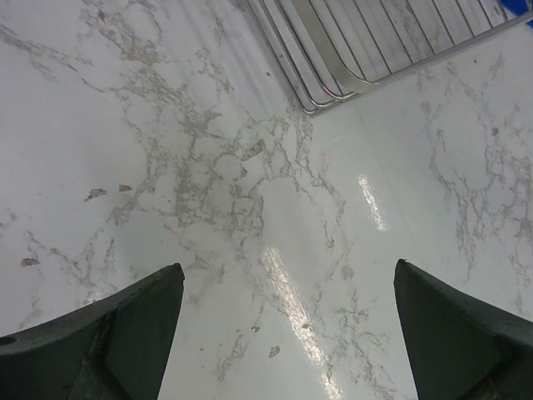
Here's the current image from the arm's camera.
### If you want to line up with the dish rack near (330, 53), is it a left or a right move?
Right

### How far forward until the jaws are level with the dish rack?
148 millimetres

